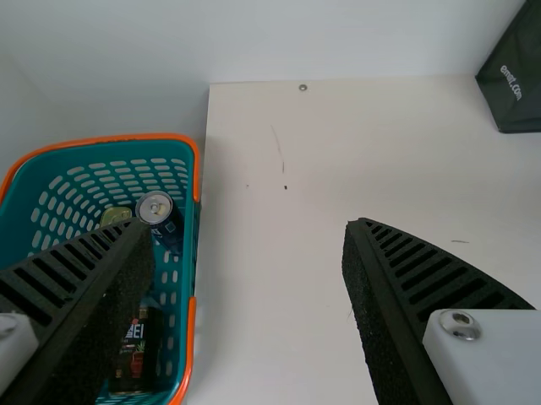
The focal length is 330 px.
Q1. depth check: pixel <177, 127> beyond pixel <222, 99>?
Options: Yes | No
A1. Yes

Q2. What's the 3D distance pixel <163, 288> to pixel <177, 127>?
Options: 33.6 cm | 50.4 cm | 22.3 cm
A2. 33.6 cm

Q3. If I'm looking through this camera, how far away is pixel <163, 288>?
Options: 115.1 cm | 58.1 cm
A3. 58.1 cm

Q4. Can you tell how far pixel <440, 47> is from the camera?
Options: 54.9 cm | 79.0 cm
A4. 54.9 cm

Q5. Estimate the true distance between pixel <341, 123> and pixel <440, 47>.
Options: 76.4 cm | 40.0 cm | 21.0 cm
A5. 21.0 cm

